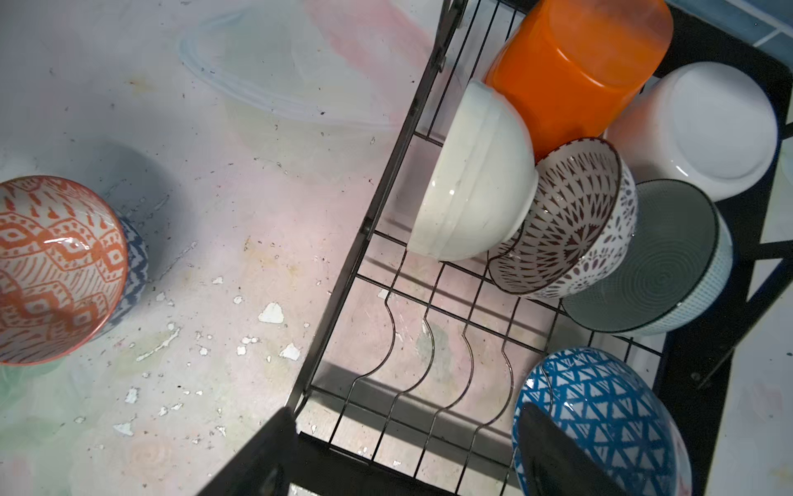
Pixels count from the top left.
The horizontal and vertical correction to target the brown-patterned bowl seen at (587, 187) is 138 millimeters to the right and 38 millimeters up.
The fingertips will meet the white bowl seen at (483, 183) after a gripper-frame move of 45 millimeters to the right, 52 millimeters up and 96 millimeters forward.
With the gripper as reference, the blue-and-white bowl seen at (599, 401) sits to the right.
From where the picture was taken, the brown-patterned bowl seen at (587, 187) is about 209 millimeters away.
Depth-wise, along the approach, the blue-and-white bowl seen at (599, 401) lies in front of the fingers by 74 millimeters.
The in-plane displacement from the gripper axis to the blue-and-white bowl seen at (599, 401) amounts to 141 millimeters to the right and 88 millimeters down.
